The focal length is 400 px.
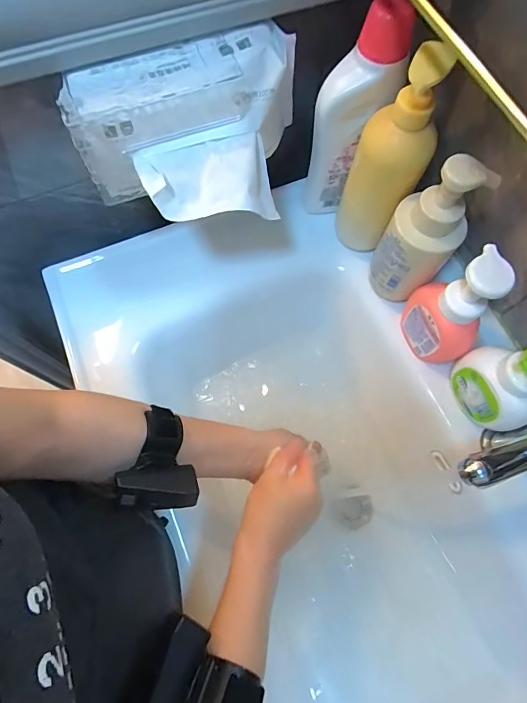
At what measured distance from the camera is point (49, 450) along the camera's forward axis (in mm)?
306

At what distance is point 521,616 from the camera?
48.8 centimetres

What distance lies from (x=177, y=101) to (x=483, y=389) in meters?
0.428

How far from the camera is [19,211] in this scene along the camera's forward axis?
52.0 centimetres

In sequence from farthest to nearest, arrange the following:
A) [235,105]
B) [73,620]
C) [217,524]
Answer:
1. [217,524]
2. [235,105]
3. [73,620]

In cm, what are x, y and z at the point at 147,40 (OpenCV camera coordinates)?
(-10.8, -28.9, 37.2)

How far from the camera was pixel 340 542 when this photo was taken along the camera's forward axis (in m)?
0.574

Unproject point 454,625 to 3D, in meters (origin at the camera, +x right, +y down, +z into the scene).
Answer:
(0.247, 0.352, 0.514)

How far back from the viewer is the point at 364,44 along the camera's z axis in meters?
0.385

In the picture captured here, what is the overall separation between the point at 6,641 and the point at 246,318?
1.523 ft

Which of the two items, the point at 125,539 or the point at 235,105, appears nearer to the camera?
the point at 125,539

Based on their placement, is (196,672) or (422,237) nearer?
(196,672)

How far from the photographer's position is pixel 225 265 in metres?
0.577

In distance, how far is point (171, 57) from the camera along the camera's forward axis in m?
0.383

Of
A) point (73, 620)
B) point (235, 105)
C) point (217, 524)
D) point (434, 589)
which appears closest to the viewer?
point (73, 620)

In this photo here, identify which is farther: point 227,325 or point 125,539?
point 227,325

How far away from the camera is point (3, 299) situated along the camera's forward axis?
0.656 metres

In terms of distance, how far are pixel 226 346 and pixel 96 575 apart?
352 millimetres

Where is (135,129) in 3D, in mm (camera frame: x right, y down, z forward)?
(-123, -214, 384)

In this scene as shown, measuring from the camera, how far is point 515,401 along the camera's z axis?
16.35 inches

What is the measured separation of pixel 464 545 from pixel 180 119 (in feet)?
2.029

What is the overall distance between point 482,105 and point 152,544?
0.552m
